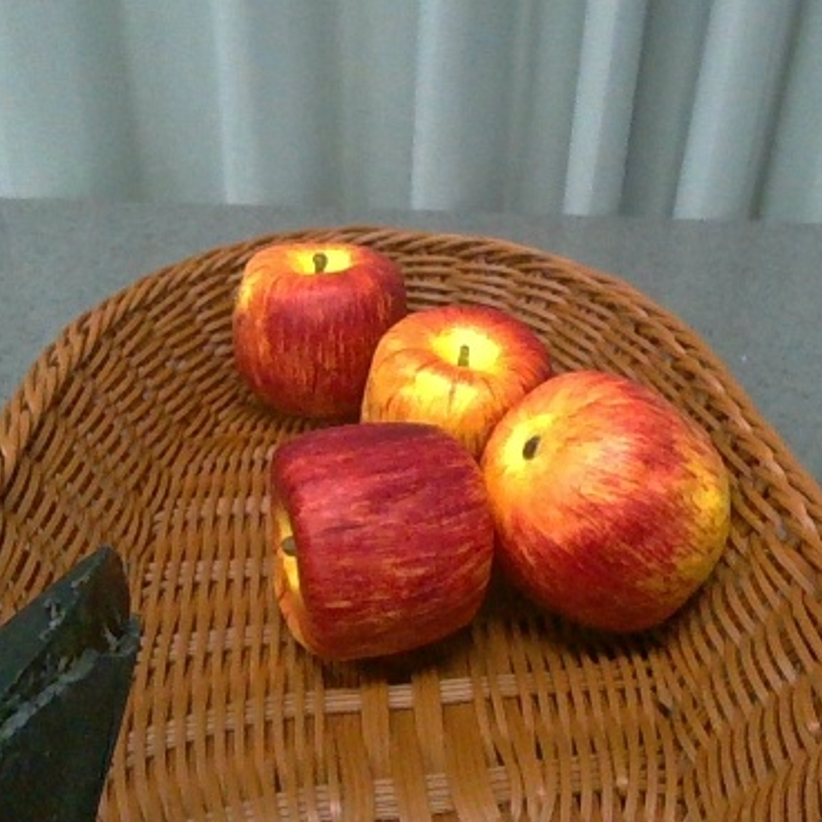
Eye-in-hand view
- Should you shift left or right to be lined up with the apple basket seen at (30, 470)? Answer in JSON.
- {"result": "left"}
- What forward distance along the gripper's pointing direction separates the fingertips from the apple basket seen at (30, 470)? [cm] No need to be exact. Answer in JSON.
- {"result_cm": 14}
